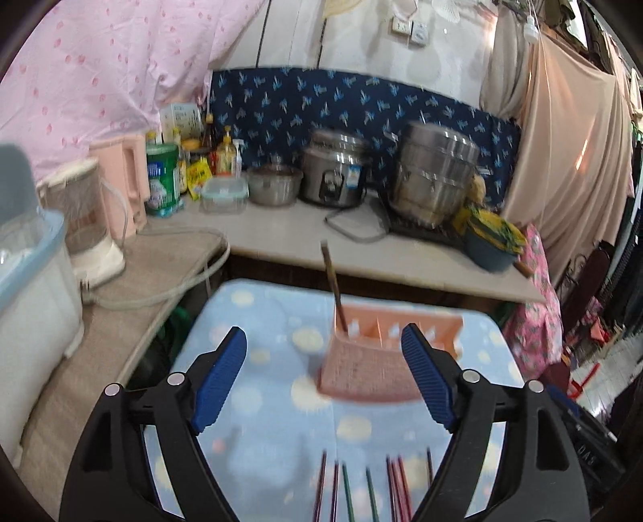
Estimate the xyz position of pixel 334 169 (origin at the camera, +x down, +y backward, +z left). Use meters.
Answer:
(-0.291, -0.750, -0.039)

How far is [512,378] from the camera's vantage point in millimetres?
367

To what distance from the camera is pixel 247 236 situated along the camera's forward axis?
2.013ft

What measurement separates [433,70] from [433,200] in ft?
2.423

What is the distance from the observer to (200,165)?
30.14 inches

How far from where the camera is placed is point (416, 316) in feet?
1.018

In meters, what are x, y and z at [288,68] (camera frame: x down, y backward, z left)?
(-0.791, -0.785, 0.139)

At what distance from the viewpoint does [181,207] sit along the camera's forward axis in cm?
69.4

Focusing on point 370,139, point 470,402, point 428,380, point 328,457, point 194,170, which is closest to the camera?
point 470,402

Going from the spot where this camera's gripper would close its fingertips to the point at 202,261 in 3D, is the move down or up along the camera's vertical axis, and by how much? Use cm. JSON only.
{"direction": "up", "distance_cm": 3.3}

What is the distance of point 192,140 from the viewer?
824 mm

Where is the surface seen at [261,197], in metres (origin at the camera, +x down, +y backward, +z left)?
(-0.202, -0.762, 0.196)

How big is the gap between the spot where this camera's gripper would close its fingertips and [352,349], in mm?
155

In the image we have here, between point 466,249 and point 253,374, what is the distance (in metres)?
0.756

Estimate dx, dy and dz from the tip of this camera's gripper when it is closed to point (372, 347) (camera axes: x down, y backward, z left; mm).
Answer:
(60, -123, -55)

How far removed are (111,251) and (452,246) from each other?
0.977 m

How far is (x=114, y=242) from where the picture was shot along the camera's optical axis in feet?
1.315

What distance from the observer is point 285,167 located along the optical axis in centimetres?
77.1

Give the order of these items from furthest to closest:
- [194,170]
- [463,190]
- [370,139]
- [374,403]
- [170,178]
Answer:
[370,139] → [194,170] → [463,190] → [170,178] → [374,403]

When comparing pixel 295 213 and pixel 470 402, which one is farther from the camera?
pixel 295 213

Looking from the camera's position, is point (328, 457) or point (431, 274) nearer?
point (328, 457)

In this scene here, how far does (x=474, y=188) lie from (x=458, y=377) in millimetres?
926

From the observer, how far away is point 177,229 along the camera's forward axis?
53.2 cm

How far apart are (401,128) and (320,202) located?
0.497 meters

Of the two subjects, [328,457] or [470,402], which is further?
[328,457]

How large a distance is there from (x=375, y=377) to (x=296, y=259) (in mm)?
343

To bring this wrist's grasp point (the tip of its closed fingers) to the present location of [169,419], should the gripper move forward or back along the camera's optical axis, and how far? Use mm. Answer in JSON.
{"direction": "back", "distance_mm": 80}
